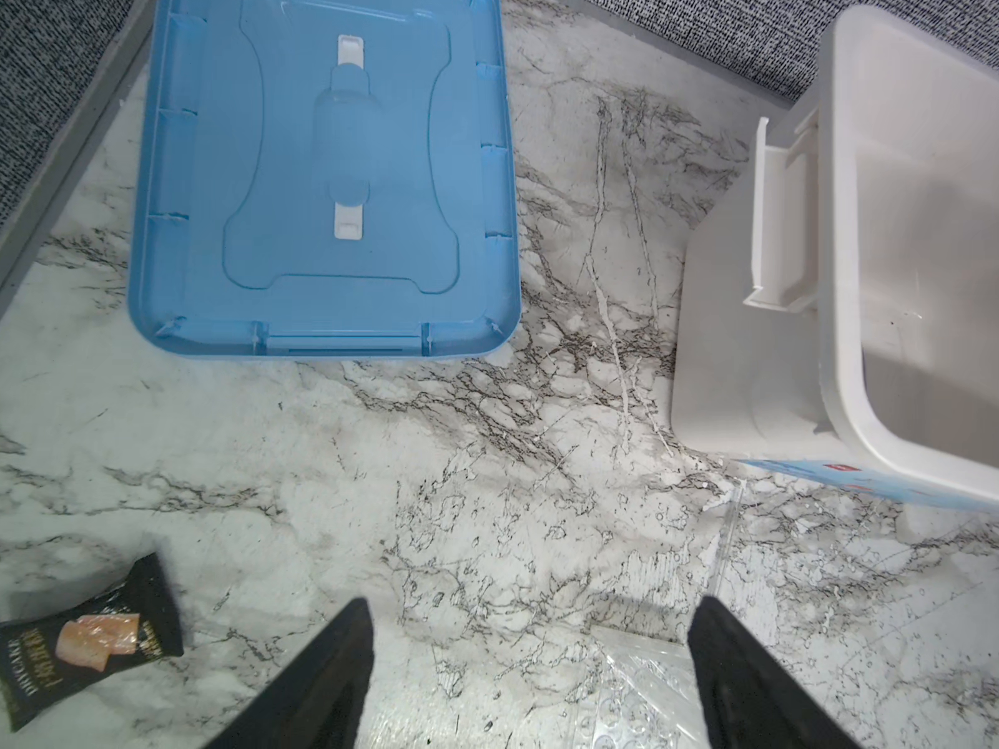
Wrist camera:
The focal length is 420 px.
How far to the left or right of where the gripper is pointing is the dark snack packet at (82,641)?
Roughly 22.3 cm to the left.

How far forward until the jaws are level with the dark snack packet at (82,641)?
7.5 cm from the fingertips.

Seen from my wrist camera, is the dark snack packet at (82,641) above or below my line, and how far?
A correction of 11.4 cm down.

